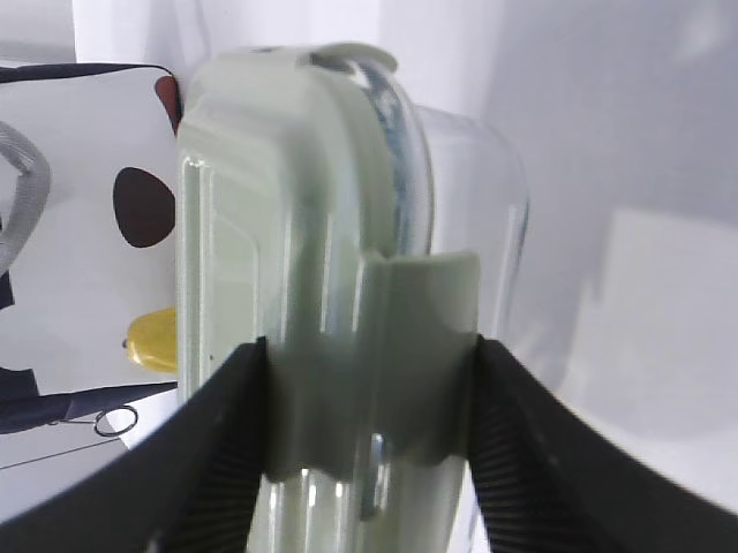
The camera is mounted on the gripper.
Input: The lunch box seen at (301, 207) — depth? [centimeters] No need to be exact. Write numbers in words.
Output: ten centimetres
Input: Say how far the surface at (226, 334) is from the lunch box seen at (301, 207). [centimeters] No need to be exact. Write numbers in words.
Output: six centimetres
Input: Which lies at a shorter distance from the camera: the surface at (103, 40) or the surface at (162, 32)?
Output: the surface at (162, 32)
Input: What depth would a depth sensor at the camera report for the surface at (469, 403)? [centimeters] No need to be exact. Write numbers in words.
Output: eleven centimetres
